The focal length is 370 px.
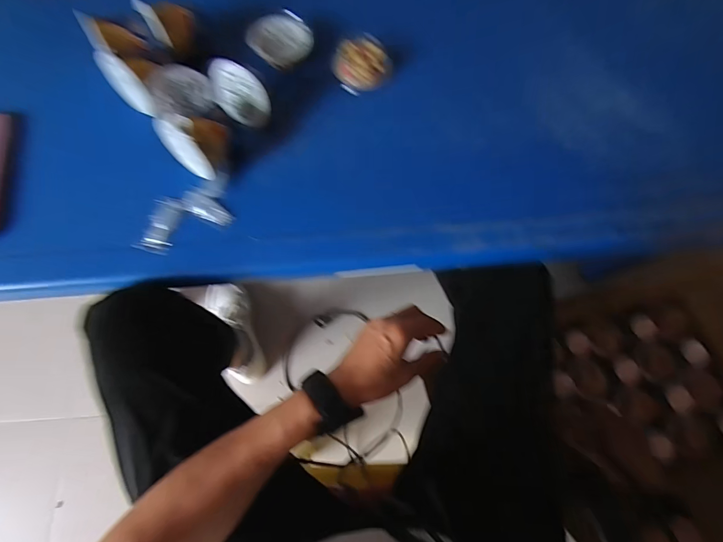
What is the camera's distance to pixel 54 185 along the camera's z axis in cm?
49.0

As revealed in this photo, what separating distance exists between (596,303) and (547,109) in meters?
0.372

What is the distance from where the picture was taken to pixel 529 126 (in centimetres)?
62.5

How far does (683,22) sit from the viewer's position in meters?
0.487

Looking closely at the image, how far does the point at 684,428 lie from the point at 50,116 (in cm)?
110.9

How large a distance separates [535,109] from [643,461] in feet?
1.768

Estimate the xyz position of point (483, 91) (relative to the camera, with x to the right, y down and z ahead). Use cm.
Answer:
(21.8, -32.2, 65.6)

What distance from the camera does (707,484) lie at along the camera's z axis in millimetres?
627

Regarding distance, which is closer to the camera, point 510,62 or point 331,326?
point 510,62

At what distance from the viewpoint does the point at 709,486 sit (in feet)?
2.049

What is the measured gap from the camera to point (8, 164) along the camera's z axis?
1.424 ft

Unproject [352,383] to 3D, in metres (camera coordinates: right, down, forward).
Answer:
(-0.009, 0.106, 0.344)

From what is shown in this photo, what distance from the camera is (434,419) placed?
19.61 inches

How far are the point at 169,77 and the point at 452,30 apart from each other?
1.654ft

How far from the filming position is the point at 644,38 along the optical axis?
0.503 metres

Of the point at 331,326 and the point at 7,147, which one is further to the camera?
the point at 331,326

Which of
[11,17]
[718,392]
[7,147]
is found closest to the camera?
[7,147]

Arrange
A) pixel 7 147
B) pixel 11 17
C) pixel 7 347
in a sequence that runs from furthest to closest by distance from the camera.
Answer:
pixel 7 347 > pixel 11 17 > pixel 7 147

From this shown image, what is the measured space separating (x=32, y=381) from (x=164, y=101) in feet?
2.841

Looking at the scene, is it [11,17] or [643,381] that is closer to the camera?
[11,17]

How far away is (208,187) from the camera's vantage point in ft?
1.367

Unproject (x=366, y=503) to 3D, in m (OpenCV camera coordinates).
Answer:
(0.005, 0.246, 0.387)

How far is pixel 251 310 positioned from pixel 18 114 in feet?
1.629
